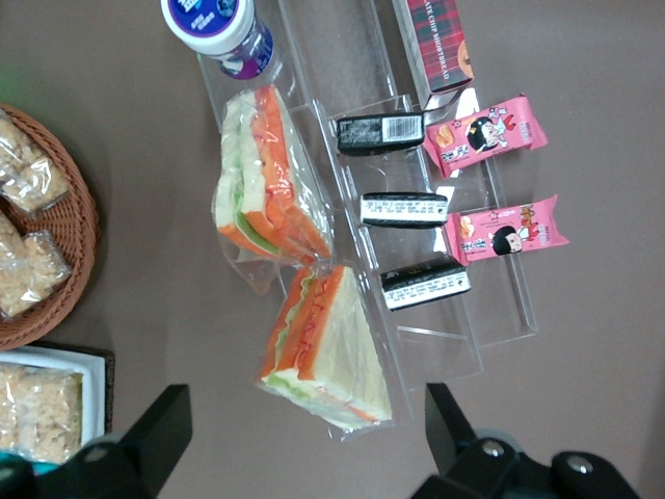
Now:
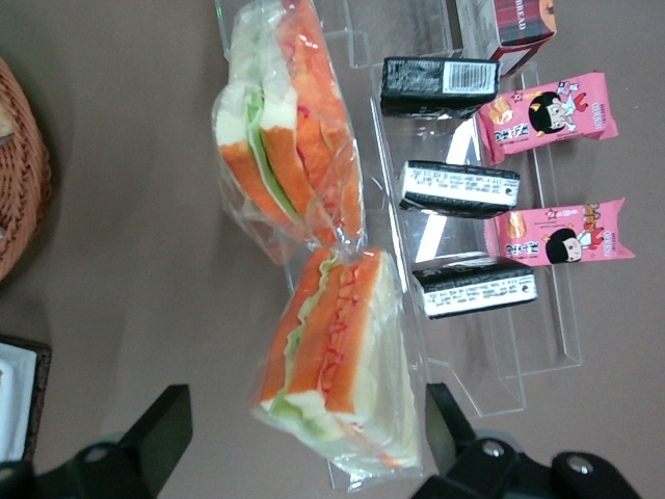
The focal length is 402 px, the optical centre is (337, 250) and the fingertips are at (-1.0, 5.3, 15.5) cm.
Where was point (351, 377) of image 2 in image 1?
[313, 359]
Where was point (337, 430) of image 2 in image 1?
[309, 392]
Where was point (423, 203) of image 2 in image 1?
[378, 225]
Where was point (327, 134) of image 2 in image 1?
[284, 211]
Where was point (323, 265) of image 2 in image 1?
[304, 281]
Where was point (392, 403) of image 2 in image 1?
[350, 373]
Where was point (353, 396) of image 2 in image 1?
[314, 370]
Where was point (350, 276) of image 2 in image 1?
[321, 288]
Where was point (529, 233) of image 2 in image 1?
[477, 232]
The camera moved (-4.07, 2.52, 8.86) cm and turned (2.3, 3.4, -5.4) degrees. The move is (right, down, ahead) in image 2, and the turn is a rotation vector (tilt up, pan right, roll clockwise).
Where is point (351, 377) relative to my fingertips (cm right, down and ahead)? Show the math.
Match in image 1: (313, 359)
Lens distortion: small
With the camera's turn undone = (313, 359) rotated by (-2.3, -3.4, 5.4) degrees = (277, 373)
Shift in x = 277 - 351 = -74 px
Pixels from centre = 277 - 337 = -60 px
Depth = (focal length * move right - pixels from centre * move ahead) / shift = (402 * (-4.07) - (-60) * 8.86) / (-74) = (-1636.14 - (-531.6)) / (-74) = -1104.54 / (-74) = 14.9 cm
Right of the camera = (x - centre x) * depth / focal length = (351 - 337) * 14.9 / 402 = 0.5 cm
Down from the camera = (y - centre y) * depth / focal length = (377 - 250) * 14.9 / 402 = 4.7 cm
From the fingertips = (right, down, depth) - fingertips = (0.5, 4.7, 14.9) - (-1.0, 5.3, 15.5) = (1.5, -0.6, -0.6) cm
If I closed now, would that point be between the fingertips? yes
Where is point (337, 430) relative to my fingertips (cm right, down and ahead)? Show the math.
Match in image 1: (309, 392)
Lens distortion: small
With the camera's turn undone = (309, 392) rotated by (-2.3, -3.4, 5.4) degrees = (270, 407)
Shift in x = 270 - 337 = -67 px
Pixels from centre = 270 - 337 = -67 px
Depth = (focal length * move right - pixels from centre * move ahead) / shift = (402 * (-4.07) - (-67) * 8.86) / (-67) = (-1636.14 - (-593.62)) / (-67) = -1042.52 / (-67) = 15.6 cm
Right of the camera = (x - centre x) * depth / focal length = (337 - 337) * 15.6 / 402 = 0.0 cm
Down from the camera = (y - centre y) * depth / focal length = (430 - 250) * 15.6 / 402 = 7.0 cm
From the fingertips = (right, down, depth) - fingertips = (0.0, 7.0, 15.6) - (-1.0, 5.3, 15.5) = (1.0, 1.7, 0.1) cm
If I closed now, would that point be between the fingertips? no
